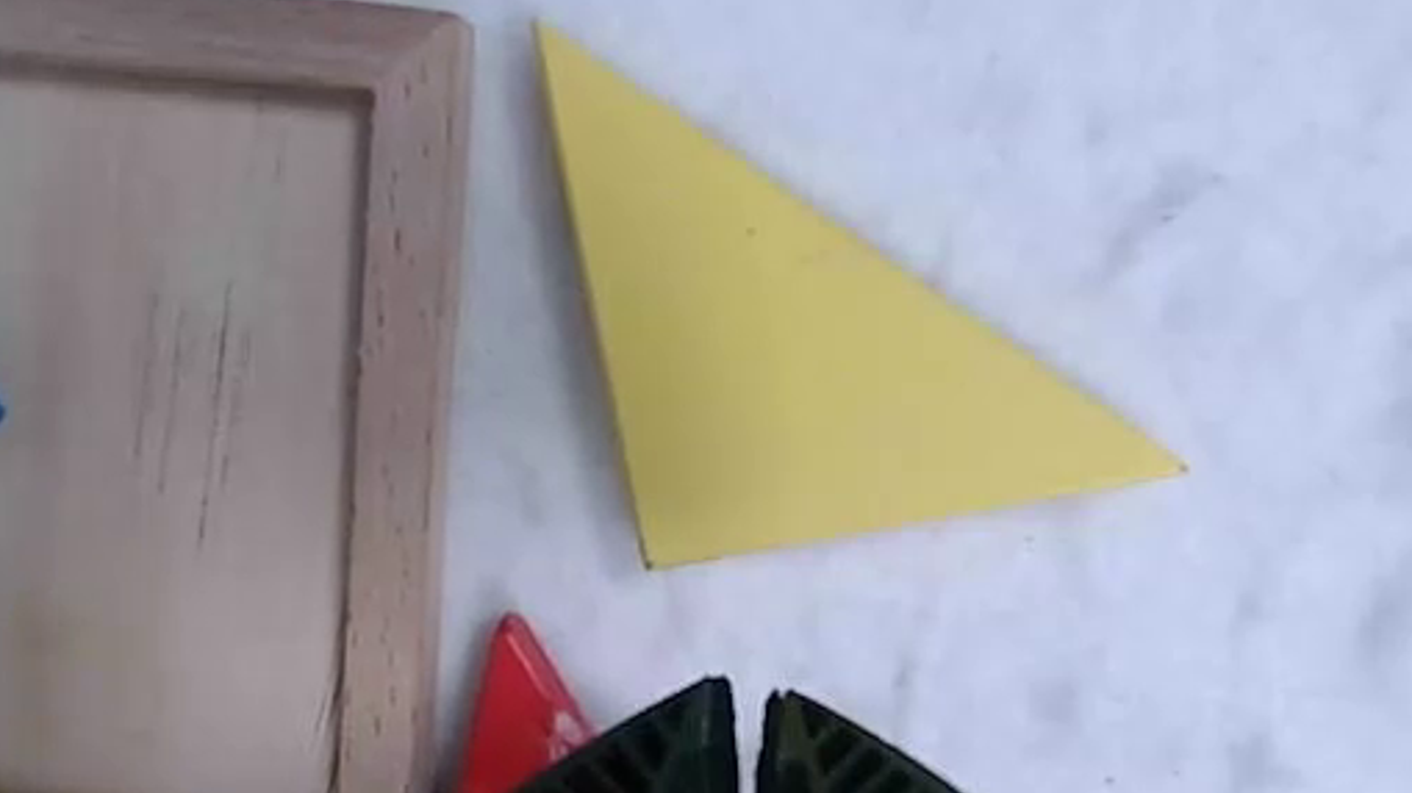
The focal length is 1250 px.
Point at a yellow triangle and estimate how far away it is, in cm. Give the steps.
Location: (797, 345)
Opposite edges: (644, 561), (864, 241)
Apparent size = sqrt((864 - 644)**2 + (561 - 241)**2) = 388 px
Real size ~ 4.9 cm
Depth = focal length * real size / apparent size = 1250 * 4.9 / 388 = 15.8 cm
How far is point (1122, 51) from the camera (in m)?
0.159
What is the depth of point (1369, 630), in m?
0.168
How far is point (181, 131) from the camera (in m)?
0.161
